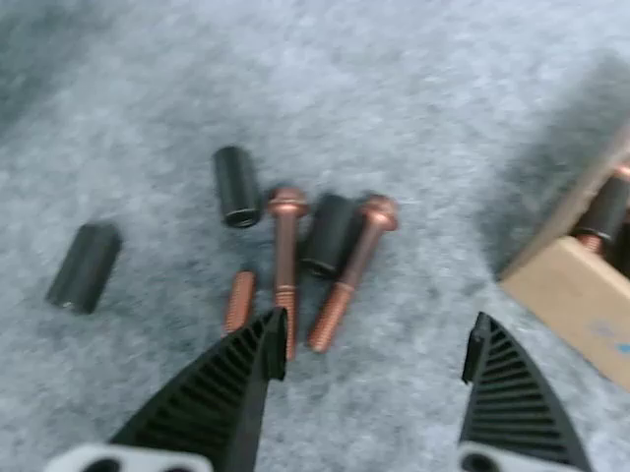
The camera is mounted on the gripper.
How far back from the lens is pixel <47, 269>, in centimeters? Reply in plain English. Answer: It's about 18.5 cm away.
Need to know if pixel <533, 282> is further from the camera than pixel <427, 82>. Answer: No.
Measure how far pixel <47, 269> and pixel <483, 111> are from each other. [centimeters] Reply in plain English. Answer: It's about 22.2 cm.
pixel <483, 111> further from lens than pixel <83, 209> Answer: Yes.
